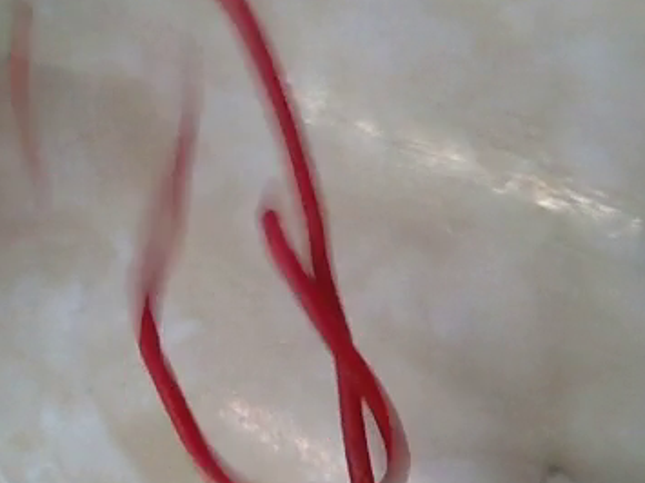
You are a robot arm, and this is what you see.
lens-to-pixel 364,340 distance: 12.3 cm
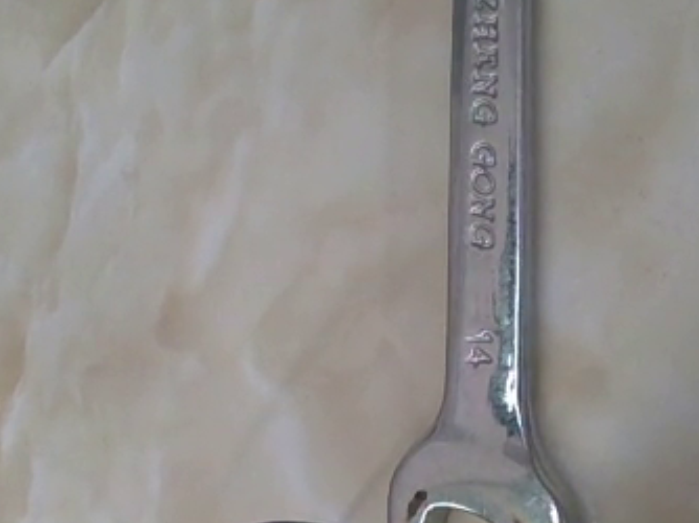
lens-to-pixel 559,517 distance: 11.2 cm
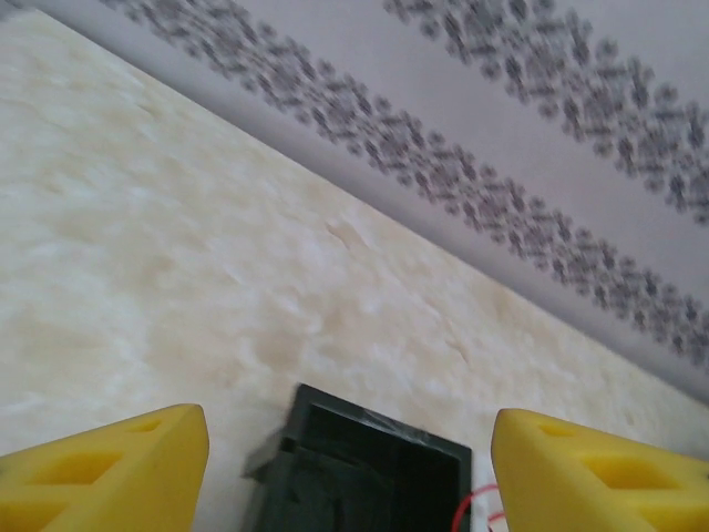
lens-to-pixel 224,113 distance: 44.5 cm
